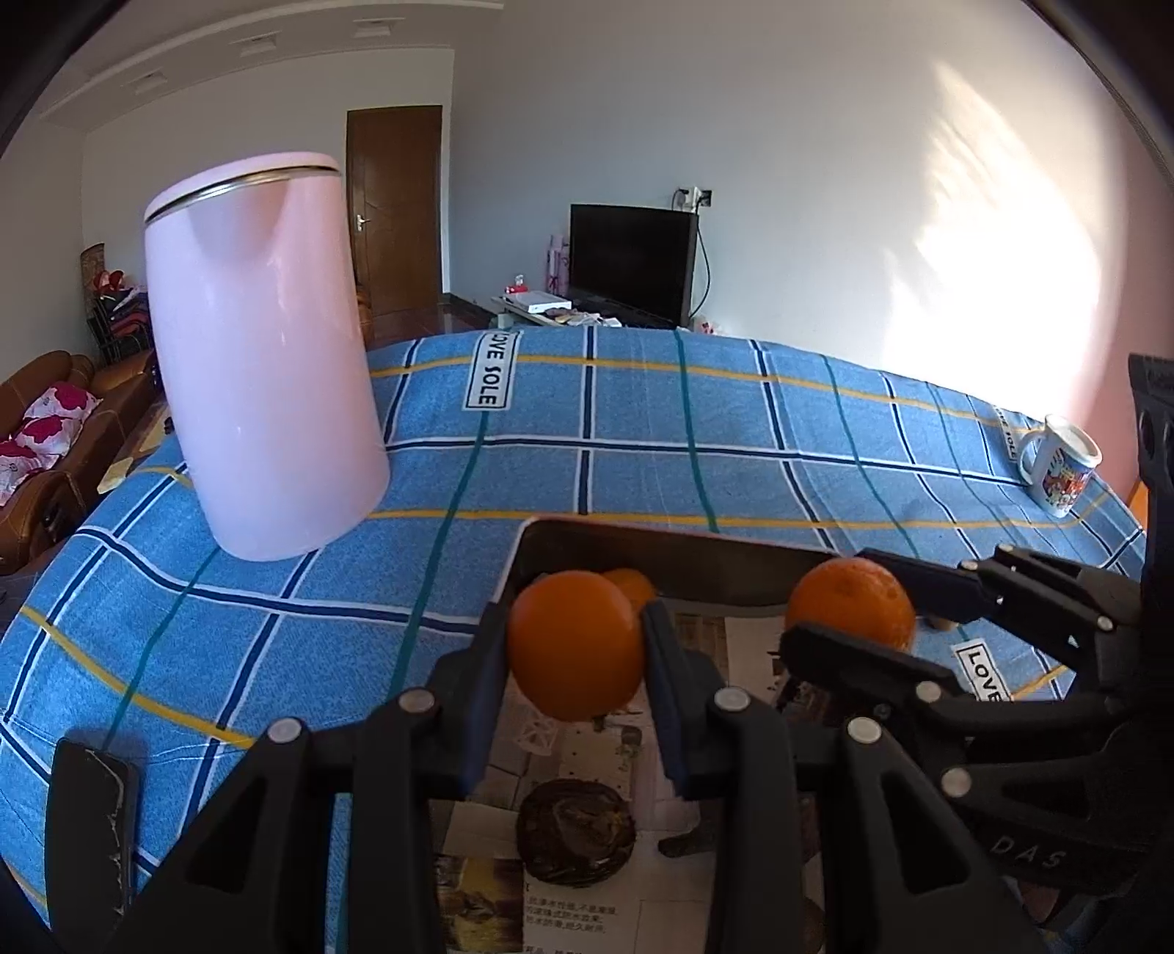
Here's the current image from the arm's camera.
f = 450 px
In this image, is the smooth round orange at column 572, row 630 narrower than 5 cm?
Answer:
Yes
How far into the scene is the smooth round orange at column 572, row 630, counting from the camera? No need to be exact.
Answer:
Roughly 10 cm
